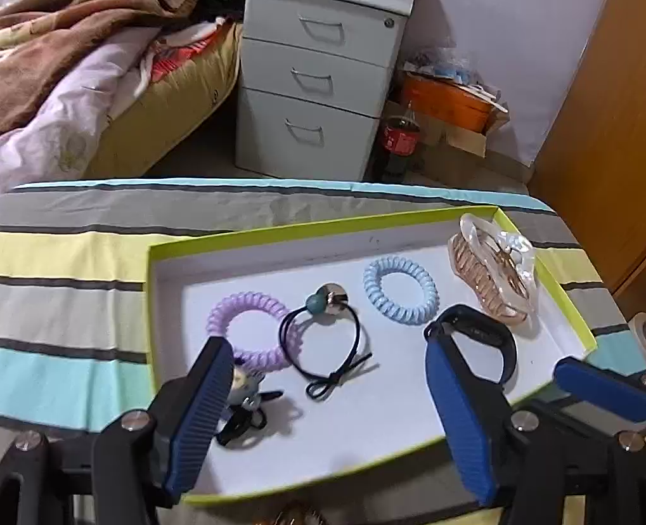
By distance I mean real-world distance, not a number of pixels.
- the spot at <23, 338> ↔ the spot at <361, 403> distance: 215 mm.
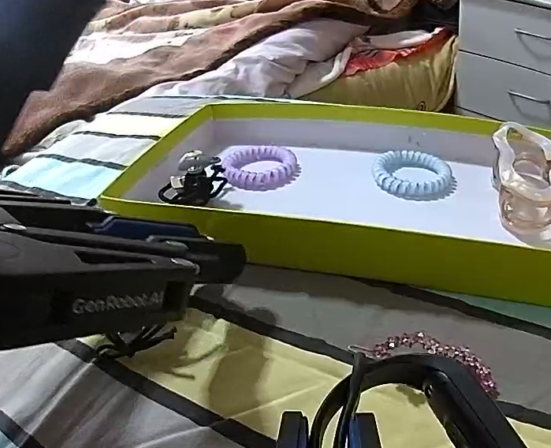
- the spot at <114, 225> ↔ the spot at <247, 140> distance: 194 mm.
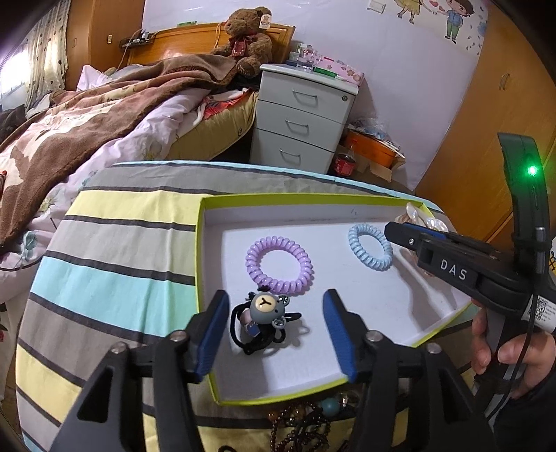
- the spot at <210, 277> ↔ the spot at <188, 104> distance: 655 mm.
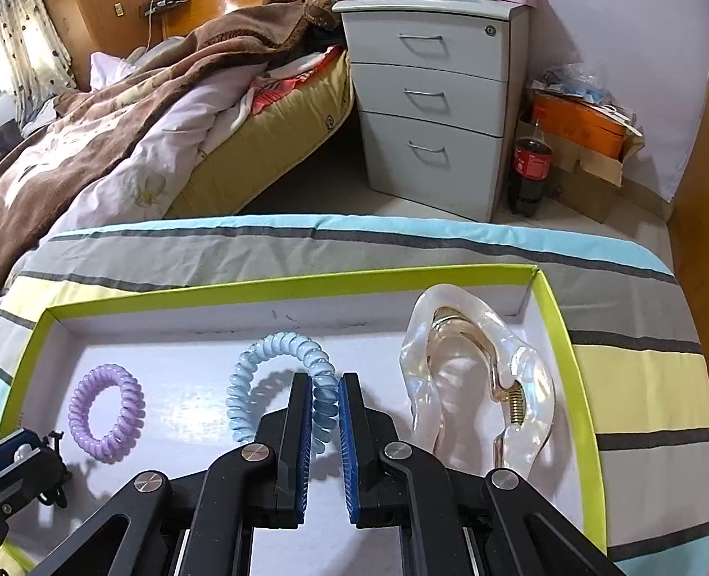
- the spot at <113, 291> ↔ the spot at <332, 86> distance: 752 mm.
